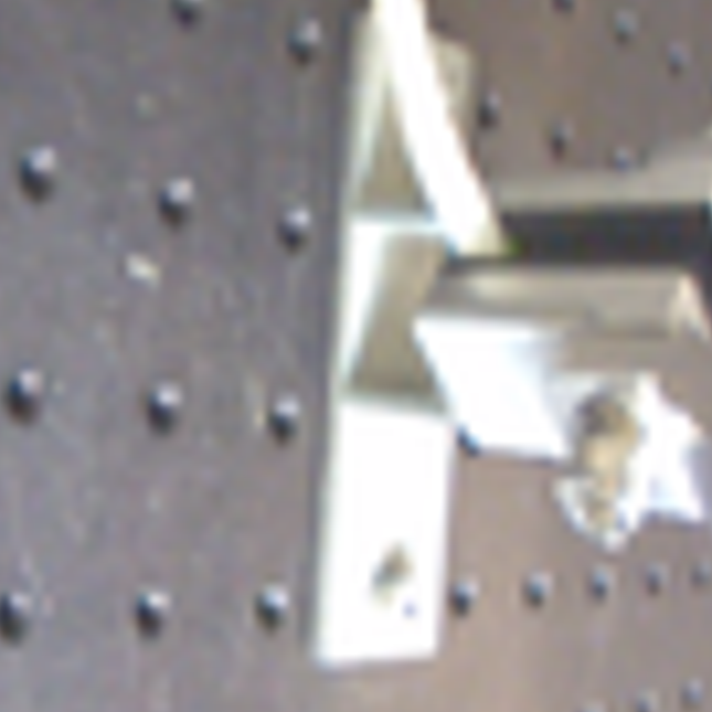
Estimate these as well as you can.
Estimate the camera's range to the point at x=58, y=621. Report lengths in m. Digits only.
0.162
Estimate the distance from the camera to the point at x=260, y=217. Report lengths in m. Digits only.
0.188
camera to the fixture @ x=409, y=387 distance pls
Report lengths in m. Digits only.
0.189
